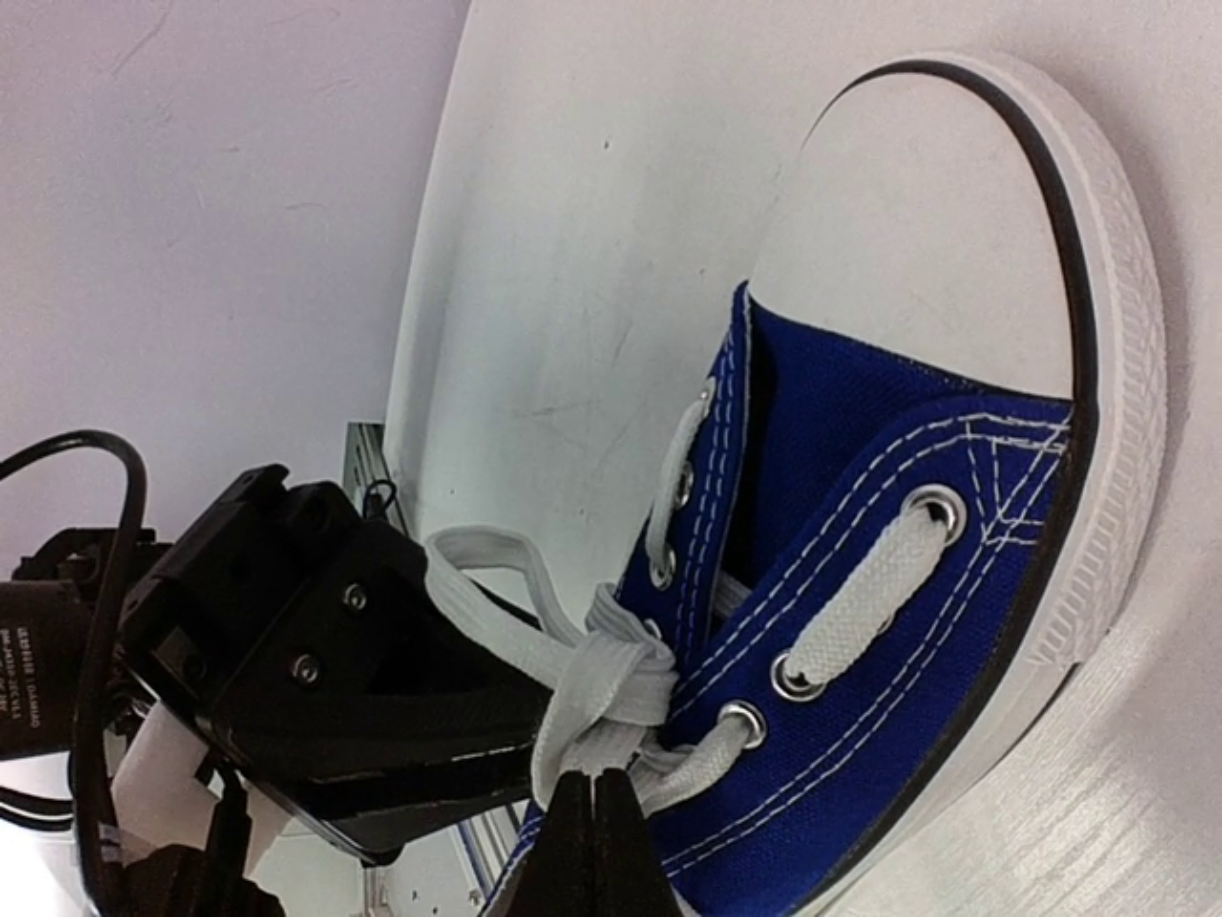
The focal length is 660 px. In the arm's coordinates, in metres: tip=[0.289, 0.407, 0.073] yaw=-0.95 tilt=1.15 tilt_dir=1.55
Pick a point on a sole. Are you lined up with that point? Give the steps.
Sole: at (1117, 383)
Going straight down, the gripper lands at: (709, 765)
Error right in the image ≈ 0.060 m
Error up in the image ≈ 0.058 m
Image right, in the arm's axes = (cos(yaw), sin(yaw)) = (cos(-0.95), sin(-0.95)) = (0.582, -0.813)
Image up, in the arm's axes = (-sin(yaw), cos(yaw)) = (0.813, 0.582)
Move = error right * image right + error up * image up = 0.060 * (0.582, -0.813) + 0.058 * (0.813, 0.582) = (0.082, -0.015) m
Target = tip + move = (0.289, 0.407) + (0.082, -0.015) = (0.371, 0.392) m
Distance to move = sqrt(0.082^2 + (-0.015)^2) = 0.083 m
Lined up (within 0.02 m)? 0.083 >= 0.02, so no
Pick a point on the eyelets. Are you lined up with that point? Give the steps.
Eyelets: at (783, 681)
Going straight down, the gripper lands at: (709, 765)
Error right in the image ≈ 0.012 m
Error up in the image ≈ 0.016 m
Image right, in the arm's axes = (cos(yaw), sin(yaw)) = (cos(-0.95), sin(-0.95)) = (0.582, -0.813)
Image up, in the arm's axes = (-sin(yaw), cos(yaw)) = (0.813, 0.582)
Move = error right * image right + error up * image up = 0.012 * (0.582, -0.813) + 0.016 * (0.813, 0.582) = (0.020, 0.000) m
Target = tip + move = (0.289, 0.407) + (0.020, 0.000) = (0.309, 0.407) m
Distance to move = sqrt(0.020^2 + 0.000^2) = 0.02000 m
Lined up (within 0.02 m)? 0.02000 >= 0.02, so no
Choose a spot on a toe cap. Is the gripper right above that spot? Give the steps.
Toe cap: at (957, 211)
Going straight down, the gripper lands at: (709, 765)
Error right in the image ≈ 0.045 m
Error up in the image ≈ 0.084 m
Image right, in the arm's axes = (cos(yaw), sin(yaw)) = (cos(-0.95), sin(-0.95)) = (0.582, -0.813)
Image up, in the arm's axes = (-sin(yaw), cos(yaw)) = (0.813, 0.582)
Move = error right * image right + error up * image up = 0.045 * (0.582, -0.813) + 0.084 * (0.813, 0.582) = (0.094, 0.012) m
Target = tip + move = (0.289, 0.407) + (0.094, 0.012) = (0.383, 0.419) m
Distance to move = sqrt(0.094^2 + 0.012^2) = 0.095 m
Lined up (within 0.02 m)? 0.095 >= 0.02, so no
